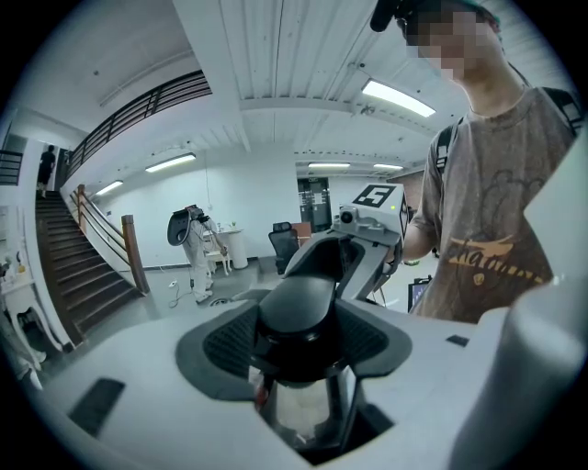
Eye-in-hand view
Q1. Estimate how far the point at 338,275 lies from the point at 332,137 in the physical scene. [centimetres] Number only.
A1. 346.2

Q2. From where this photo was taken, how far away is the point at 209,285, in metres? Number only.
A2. 1.842

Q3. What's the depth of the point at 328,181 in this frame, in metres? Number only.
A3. 5.008

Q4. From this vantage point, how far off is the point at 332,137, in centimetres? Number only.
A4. 270.5

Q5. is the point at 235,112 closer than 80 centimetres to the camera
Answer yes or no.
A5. no

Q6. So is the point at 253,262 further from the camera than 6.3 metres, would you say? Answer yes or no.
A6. no

